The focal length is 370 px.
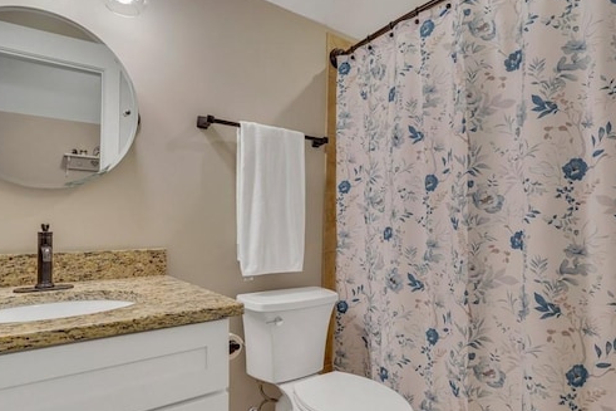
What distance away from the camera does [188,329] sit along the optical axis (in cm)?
91

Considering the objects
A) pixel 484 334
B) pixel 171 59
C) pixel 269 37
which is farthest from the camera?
pixel 269 37

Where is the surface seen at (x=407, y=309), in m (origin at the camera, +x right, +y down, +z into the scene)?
(0.41, 0.43, 1.53)

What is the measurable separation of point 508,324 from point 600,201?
0.47m

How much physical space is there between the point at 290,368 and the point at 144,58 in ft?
4.46

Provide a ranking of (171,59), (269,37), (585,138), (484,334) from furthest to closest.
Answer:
(269,37), (171,59), (484,334), (585,138)

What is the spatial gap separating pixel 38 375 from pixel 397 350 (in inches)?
49.8

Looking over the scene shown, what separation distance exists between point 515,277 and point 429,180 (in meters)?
0.46

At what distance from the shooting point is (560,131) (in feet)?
3.71

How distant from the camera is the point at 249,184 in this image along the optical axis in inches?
63.5

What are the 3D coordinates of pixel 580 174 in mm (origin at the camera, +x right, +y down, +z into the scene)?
(786, -89, 1087)

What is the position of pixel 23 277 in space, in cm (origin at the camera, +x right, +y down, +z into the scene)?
(-90, 23, 116)

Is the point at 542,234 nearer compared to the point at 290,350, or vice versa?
the point at 542,234

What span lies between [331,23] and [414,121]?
868mm

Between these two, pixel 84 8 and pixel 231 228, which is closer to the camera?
pixel 84 8

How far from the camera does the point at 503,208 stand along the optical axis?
1.26 m

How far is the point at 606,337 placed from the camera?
3.33ft

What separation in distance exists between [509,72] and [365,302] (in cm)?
109

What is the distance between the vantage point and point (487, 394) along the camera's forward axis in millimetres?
1267

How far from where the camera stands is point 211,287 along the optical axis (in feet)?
5.21

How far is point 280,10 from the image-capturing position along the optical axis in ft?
6.04

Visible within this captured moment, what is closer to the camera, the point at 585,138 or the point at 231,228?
the point at 585,138

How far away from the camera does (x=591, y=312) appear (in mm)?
1040
